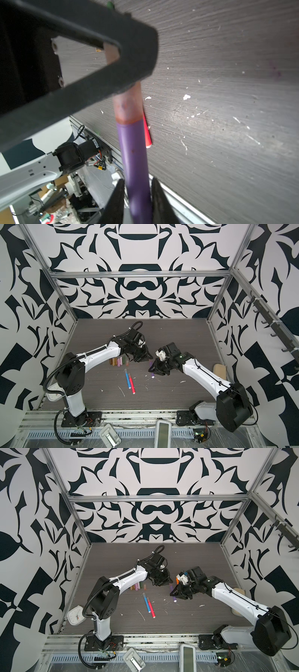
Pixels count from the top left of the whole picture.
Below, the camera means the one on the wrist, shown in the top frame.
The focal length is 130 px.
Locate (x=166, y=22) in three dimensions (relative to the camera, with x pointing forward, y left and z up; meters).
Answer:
(0.177, -0.022, 0.116)

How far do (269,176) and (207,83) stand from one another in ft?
0.396

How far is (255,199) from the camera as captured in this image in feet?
0.560

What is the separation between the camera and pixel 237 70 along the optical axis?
0.144m

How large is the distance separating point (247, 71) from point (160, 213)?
149 millimetres

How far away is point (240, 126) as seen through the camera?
0.157 meters

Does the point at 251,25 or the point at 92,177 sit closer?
the point at 251,25

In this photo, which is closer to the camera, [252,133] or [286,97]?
[286,97]

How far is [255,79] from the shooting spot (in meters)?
0.137

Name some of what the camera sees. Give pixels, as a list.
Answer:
- purple pen (132, 151)
- translucent peach cap (127, 105)

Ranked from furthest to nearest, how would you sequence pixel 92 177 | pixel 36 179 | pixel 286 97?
pixel 92 177 > pixel 36 179 > pixel 286 97

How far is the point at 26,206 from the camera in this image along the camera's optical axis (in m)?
0.664

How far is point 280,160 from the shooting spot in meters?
0.144

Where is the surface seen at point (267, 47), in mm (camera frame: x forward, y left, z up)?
(126, -107, 56)

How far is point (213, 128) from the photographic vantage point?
0.178 m

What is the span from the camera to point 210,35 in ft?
0.492

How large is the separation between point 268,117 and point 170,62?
0.129 metres

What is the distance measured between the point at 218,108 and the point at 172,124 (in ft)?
0.250
